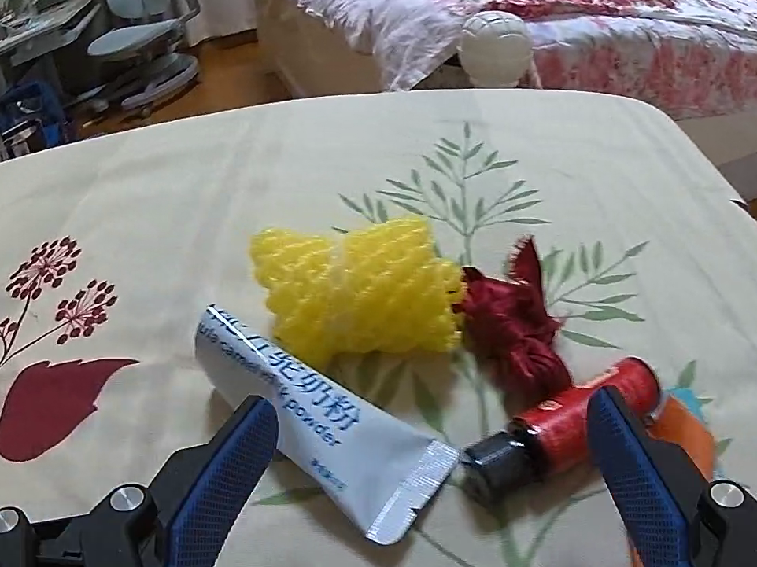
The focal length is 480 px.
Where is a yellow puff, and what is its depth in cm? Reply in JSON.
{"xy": [377, 289], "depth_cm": 15.6}
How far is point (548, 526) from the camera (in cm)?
13.6
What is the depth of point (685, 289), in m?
0.212
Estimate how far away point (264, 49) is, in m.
2.008
